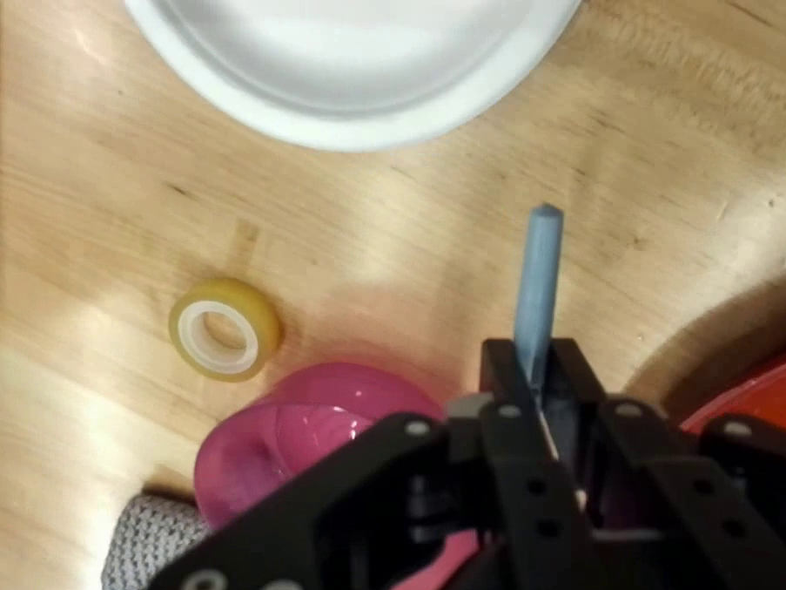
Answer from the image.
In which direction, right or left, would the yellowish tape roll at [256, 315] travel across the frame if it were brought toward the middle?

right

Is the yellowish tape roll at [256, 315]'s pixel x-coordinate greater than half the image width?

no

